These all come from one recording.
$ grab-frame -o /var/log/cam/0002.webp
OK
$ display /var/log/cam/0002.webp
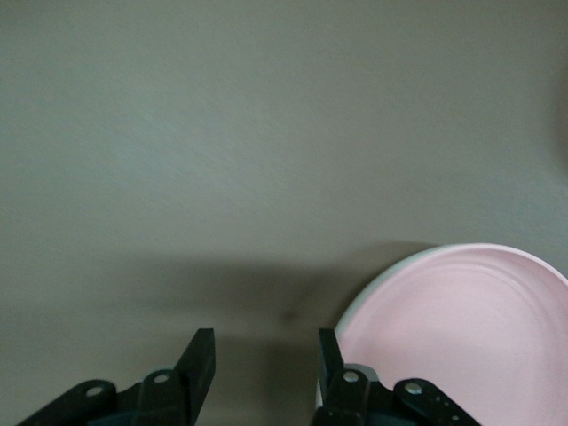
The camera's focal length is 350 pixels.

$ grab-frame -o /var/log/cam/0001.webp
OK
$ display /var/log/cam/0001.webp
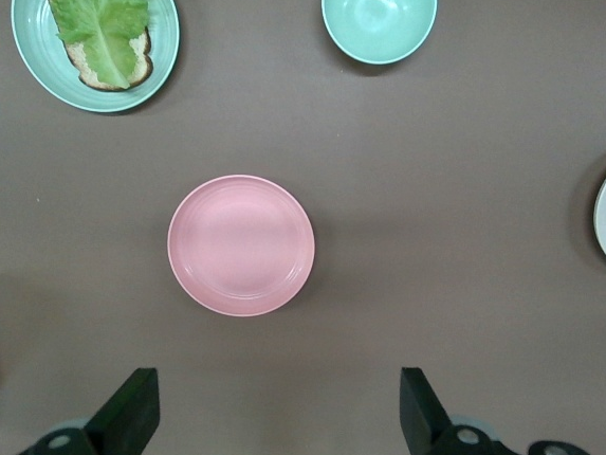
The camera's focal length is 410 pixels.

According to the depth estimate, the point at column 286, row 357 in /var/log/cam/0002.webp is 22.8 cm from the camera.
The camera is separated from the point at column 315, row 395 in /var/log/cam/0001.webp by 63.1 cm.
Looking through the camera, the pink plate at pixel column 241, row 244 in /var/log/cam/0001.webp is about 57.8 cm away.
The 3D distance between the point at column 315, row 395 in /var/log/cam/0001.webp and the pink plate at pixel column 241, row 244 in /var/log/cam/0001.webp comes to 26.1 cm.
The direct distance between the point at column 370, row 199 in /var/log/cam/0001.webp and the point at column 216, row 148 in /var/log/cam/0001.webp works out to 22.2 cm.
